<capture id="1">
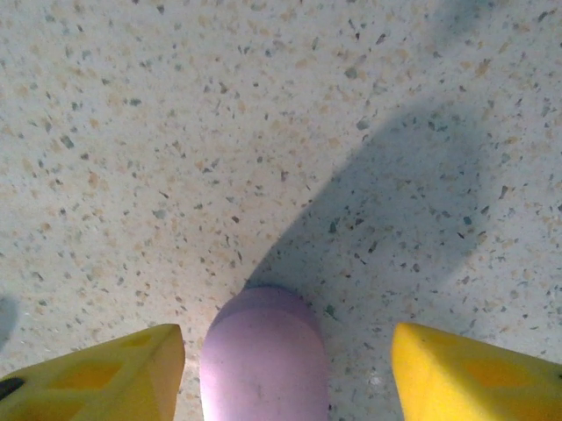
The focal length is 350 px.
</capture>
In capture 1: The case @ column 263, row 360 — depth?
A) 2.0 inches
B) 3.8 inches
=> B
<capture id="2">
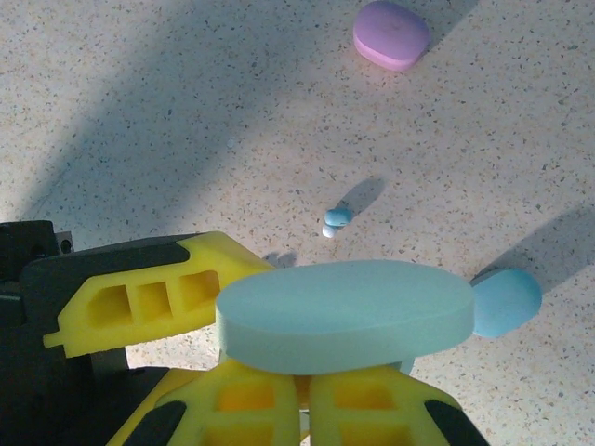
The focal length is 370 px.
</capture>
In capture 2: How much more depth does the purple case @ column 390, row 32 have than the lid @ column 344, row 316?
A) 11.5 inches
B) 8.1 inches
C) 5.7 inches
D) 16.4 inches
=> B
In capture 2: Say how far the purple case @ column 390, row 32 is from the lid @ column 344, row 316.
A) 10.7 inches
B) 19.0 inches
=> A
